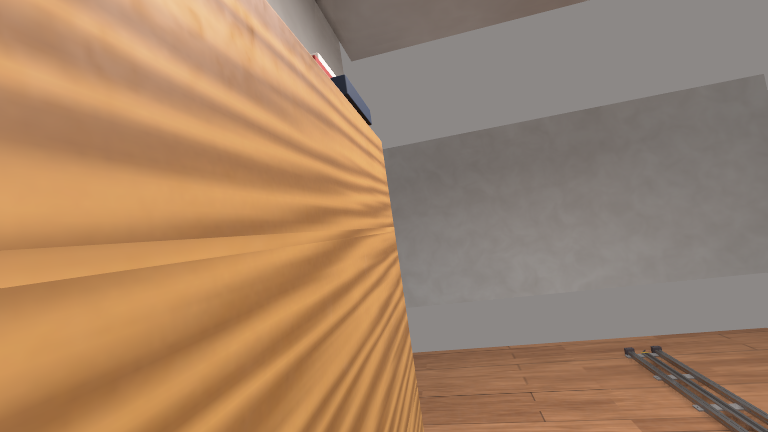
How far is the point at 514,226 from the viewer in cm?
557.3

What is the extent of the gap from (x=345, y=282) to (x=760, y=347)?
4095mm

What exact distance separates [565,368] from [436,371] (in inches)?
45.53

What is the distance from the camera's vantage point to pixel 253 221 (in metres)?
0.28

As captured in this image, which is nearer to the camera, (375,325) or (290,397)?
(290,397)

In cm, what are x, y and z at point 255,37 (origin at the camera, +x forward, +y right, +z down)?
(33.2, -13.3, -18.5)

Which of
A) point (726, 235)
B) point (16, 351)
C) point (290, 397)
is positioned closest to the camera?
point (16, 351)

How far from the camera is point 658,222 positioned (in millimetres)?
5143

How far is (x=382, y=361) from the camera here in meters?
0.62

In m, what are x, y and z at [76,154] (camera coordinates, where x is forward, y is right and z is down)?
(0.151, -0.145, -0.029)

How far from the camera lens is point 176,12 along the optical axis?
0.23 meters

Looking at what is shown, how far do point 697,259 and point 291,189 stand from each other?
6.89m

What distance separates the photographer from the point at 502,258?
18.371ft

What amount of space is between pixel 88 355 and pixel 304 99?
0.37m

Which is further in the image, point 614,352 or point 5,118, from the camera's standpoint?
point 614,352

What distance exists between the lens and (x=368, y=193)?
2.371ft

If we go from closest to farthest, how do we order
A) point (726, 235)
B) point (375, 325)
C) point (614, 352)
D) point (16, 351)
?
point (16, 351)
point (375, 325)
point (614, 352)
point (726, 235)

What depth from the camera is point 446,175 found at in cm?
582.4

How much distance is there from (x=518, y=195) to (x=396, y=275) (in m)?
5.23

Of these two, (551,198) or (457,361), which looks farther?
(551,198)

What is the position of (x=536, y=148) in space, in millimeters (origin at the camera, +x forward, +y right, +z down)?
(5531, 2634, -1166)

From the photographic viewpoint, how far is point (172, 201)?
0.20 metres

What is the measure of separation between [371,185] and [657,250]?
6.25 meters
